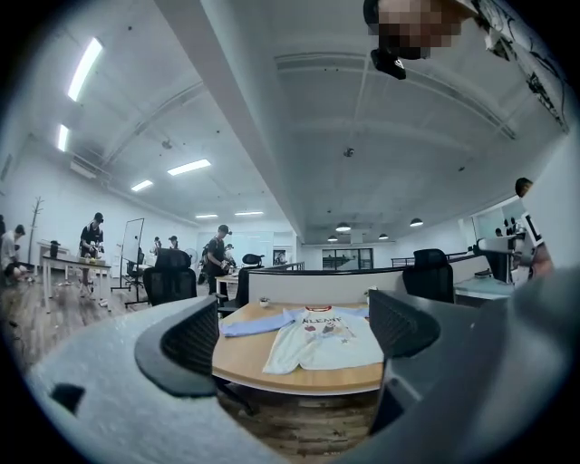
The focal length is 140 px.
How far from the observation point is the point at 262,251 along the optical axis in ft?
18.906

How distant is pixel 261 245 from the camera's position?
583.0 centimetres

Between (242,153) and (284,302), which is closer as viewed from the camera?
(284,302)

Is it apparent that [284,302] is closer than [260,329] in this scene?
No

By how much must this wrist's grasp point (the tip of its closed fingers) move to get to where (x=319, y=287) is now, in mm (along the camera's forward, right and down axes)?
(948, 192, 427)

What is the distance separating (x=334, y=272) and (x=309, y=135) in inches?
108.78

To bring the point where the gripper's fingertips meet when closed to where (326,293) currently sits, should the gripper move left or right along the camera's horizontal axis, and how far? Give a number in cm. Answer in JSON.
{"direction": "right", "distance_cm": 25.1}

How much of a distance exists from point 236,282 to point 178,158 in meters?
3.701

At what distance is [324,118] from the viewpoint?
2147mm

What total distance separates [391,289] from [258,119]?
1.880 metres

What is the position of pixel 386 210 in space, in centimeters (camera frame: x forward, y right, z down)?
(591.5, 445.4, -89.7)

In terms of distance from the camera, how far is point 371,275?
3.373 ft

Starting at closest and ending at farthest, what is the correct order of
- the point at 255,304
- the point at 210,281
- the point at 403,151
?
the point at 255,304
the point at 210,281
the point at 403,151

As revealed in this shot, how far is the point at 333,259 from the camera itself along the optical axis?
6.704 meters

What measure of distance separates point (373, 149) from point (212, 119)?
142.92 inches

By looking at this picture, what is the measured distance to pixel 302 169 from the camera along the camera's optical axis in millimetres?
3622

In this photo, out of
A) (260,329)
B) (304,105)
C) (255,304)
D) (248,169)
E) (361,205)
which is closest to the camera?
(260,329)

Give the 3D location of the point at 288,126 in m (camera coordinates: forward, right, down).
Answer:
(2.347, -0.126, -2.048)

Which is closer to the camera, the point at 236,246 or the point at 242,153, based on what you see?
the point at 242,153

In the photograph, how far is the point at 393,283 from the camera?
98.6 cm

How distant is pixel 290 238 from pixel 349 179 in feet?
11.077

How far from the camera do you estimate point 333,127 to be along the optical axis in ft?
7.628

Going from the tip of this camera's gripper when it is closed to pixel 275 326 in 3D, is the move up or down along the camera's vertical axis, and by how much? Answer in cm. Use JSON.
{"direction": "down", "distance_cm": 45.3}

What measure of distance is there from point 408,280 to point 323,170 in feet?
11.382

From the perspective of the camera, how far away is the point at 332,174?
3814 mm

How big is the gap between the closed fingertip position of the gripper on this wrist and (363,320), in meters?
0.807

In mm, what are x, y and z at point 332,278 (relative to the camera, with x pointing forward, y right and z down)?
(1062, 304, 407)
